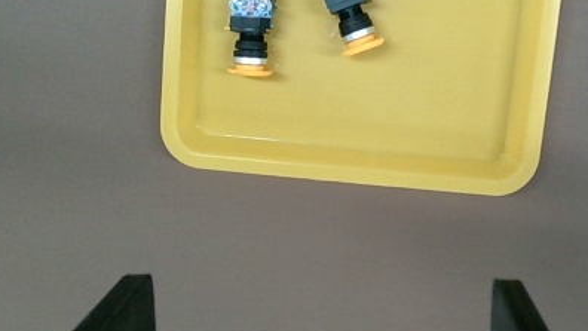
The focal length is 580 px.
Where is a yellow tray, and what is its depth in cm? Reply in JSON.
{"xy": [440, 109], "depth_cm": 53.0}
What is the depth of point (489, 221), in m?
0.541
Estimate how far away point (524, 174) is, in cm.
51.4
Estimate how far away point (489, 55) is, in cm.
52.3
